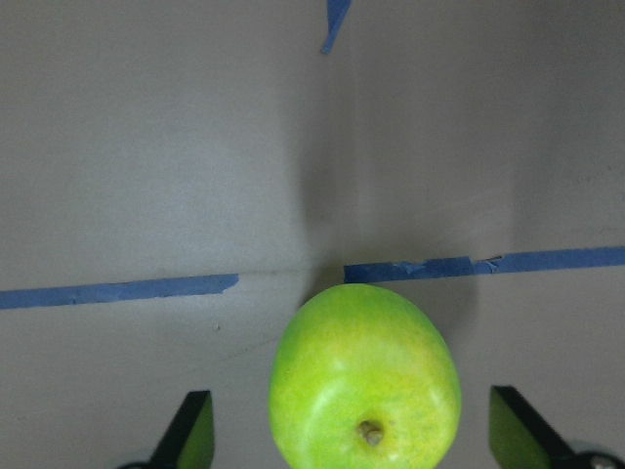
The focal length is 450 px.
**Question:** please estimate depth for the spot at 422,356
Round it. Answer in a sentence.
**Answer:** It's roughly 17 cm from the lens.

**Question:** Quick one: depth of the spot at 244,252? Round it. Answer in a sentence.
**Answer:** That's 21 cm.

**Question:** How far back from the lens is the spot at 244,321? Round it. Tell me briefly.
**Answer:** Somewhere near 23 cm.

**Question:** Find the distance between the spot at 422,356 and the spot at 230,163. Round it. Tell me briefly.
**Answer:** Around 11 cm.

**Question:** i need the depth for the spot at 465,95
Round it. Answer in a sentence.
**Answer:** I'd estimate 19 cm.

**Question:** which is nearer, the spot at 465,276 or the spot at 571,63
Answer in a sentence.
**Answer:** The spot at 571,63 sits closer.

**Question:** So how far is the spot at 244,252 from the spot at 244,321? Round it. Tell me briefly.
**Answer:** 4 cm or so.

